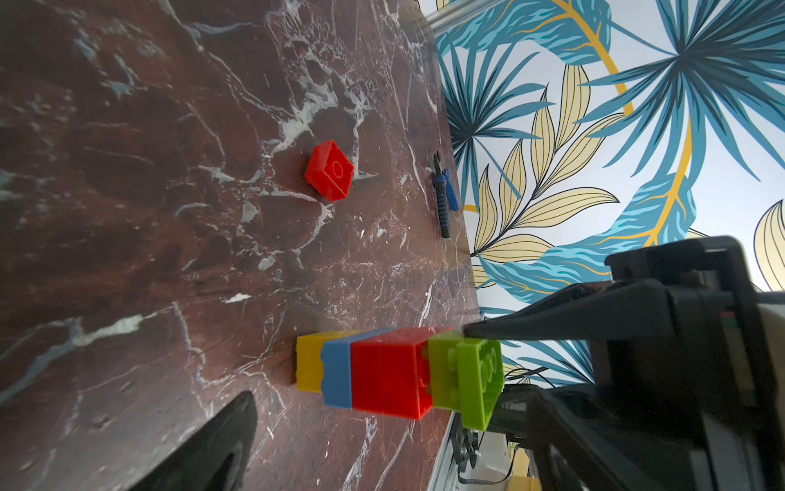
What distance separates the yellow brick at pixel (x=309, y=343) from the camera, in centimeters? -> About 18.2 centimeters from the camera.
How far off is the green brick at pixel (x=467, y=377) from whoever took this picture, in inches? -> Roughly 4.7 inches.
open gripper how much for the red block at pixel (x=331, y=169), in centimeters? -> Probably around 3.7 centimeters.
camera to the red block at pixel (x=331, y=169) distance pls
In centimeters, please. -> Looks like 21.8 centimeters.
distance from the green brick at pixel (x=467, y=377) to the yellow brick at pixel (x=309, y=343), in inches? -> The distance is about 4.3 inches.
